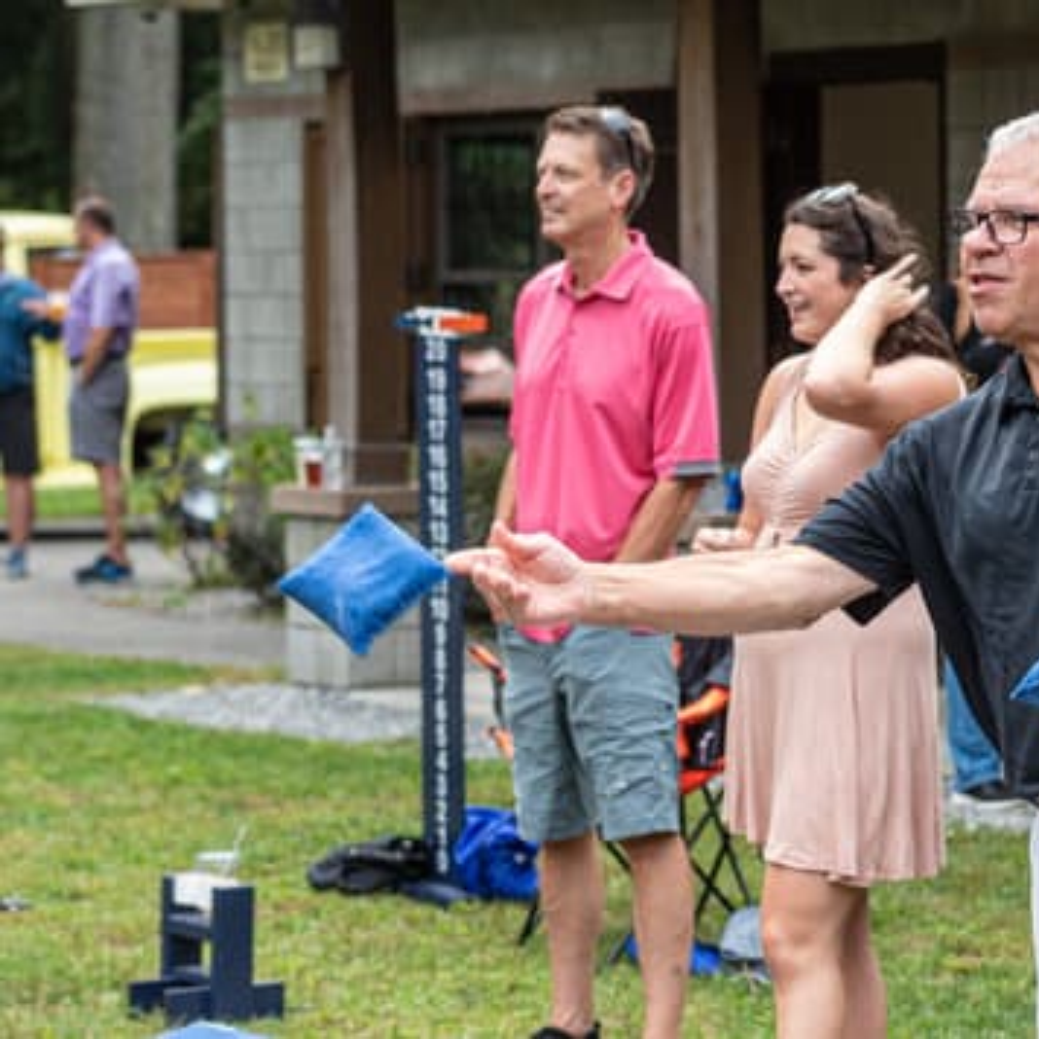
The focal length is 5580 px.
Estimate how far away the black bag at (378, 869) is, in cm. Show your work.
Edges: (307, 881), (432, 856)
True size ≈ 35.0 cm
Size in pixels = sqrt((432 - 307)^2 + (881 - 856)^2) = 127 px
Depth = focal length * true size / size in pixels = 5580 * 35.0 / 127 = 1537.8 cm
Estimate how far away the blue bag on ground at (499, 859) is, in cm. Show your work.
Edges: (494, 807), (494, 901)
True size ≈ 25.3 cm
Size in pixels = 901 - 807 = 94 px
Depth = focal length * true size / size in pixels = 5580 * 25.3 / 94 = 1501.9 cm
